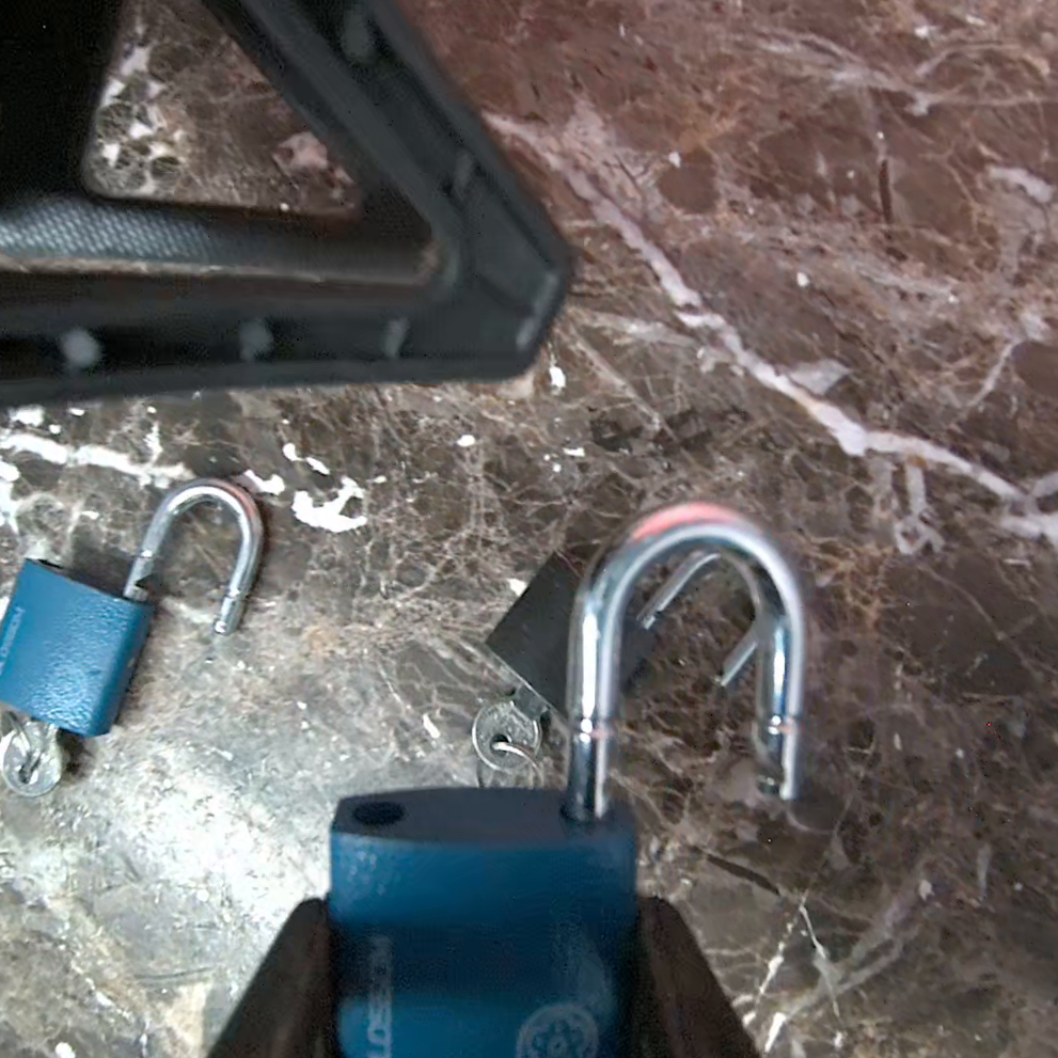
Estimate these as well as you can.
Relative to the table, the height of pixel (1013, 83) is 0 mm.
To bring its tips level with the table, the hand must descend 87 mm.
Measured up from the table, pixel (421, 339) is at 115 mm.
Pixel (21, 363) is 135 mm above the table.
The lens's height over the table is 186 mm.
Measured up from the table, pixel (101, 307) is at 134 mm.
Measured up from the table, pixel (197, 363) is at 127 mm.
